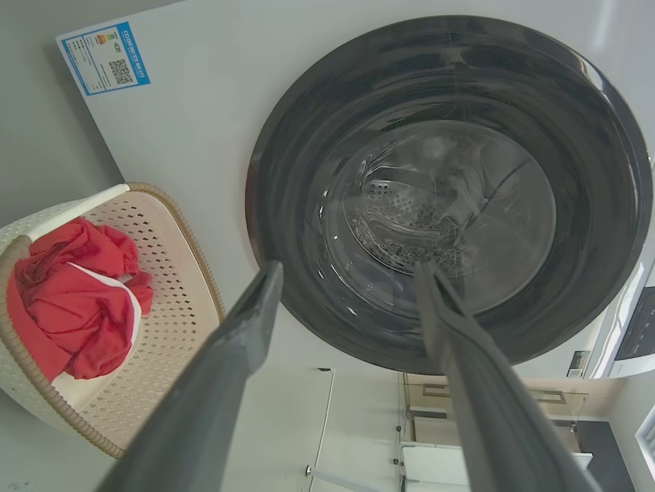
The camera is separated from point (647, 210) by 13.2 inches.
The z-distance from the camera to point (565, 115) is 12.6 inches.
Checking point (585, 170) against point (95, 365), the farther from the camera turns out to be point (95, 365).
In camera coordinates, point (357, 178) has a depth of 17.7 inches.
As the crow flies, point (95, 365) to point (647, 210) is 25.9 inches.
The distance from the camera to point (22, 432) is 15.5 inches.
Measured in 3D, the distance from point (357, 178) to point (22, 432) is 20.6 inches.
